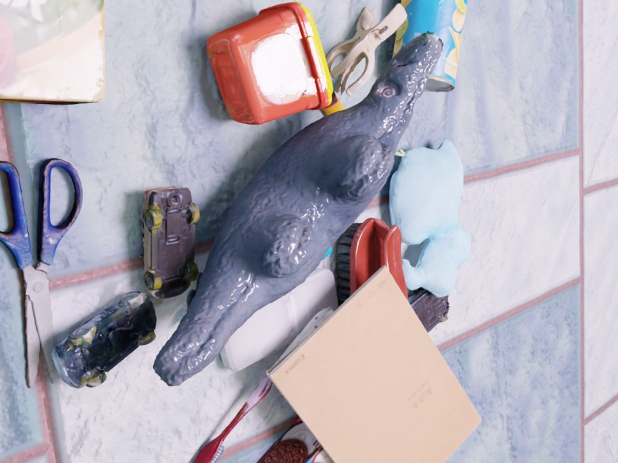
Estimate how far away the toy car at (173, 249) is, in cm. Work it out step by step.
Edges: (170, 186), (170, 298)
Real size: about 8.9 cm
Size in pixels = 298 - 186 = 112 px
Focal length: about 680 px
Depth = focal length * real size / size in pixels = 680 * 8.9 / 112 = 54.0 cm
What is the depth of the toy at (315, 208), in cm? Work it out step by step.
Edges: (440, 38), (156, 374)
Real size: about 36.5 cm
Size in pixels = sqrt((440 - 156)^2 + (374 - 38)^2) = 440 px
Depth = focal length * real size / size in pixels = 680 * 36.5 / 440 = 56.4 cm
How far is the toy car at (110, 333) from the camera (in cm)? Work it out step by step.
Edges: (60, 377), (151, 301)
Real size: about 9.0 cm
Size in pixels = sqrt((151 - 60)^2 + (377 - 301)^2) = 119 px
Depth = focal length * real size / size in pixels = 680 * 9.0 / 119 = 51.4 cm
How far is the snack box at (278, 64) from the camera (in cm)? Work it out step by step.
Edges: (261, 10), (291, 114)
Real size: about 9.1 cm
Size in pixels = sqrt((291 - 261)^2 + (114 - 10)^2) = 108 px
Depth = focal length * real size / size in pixels = 680 * 9.1 / 108 = 57.3 cm
